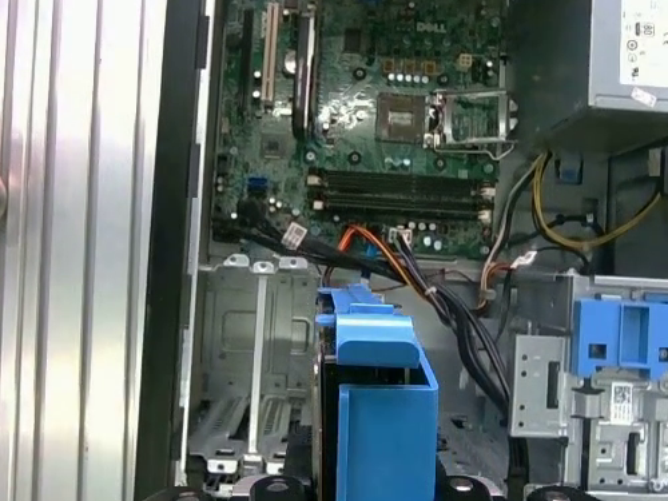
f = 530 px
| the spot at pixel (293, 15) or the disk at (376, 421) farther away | spot at pixel (293, 15) |
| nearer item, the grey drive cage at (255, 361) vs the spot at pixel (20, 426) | grey drive cage at (255, 361) |
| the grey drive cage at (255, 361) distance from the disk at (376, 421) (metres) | 0.217 |
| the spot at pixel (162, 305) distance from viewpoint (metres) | 0.297 |
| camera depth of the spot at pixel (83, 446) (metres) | 0.467 |
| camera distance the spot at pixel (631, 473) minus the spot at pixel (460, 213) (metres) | -0.135 |
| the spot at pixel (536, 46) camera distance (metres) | 0.414 |
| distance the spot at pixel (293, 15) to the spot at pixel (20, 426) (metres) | 0.434 |
